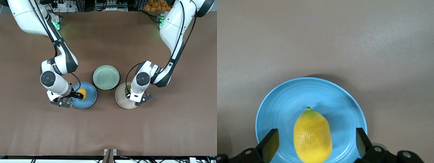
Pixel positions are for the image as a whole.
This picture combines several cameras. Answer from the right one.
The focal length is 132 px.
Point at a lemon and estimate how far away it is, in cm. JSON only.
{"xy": [312, 135], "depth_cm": 18.9}
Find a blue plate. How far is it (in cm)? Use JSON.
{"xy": [281, 105], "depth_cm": 24.1}
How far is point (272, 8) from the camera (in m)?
0.23
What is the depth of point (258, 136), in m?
0.24
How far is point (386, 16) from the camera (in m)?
0.21
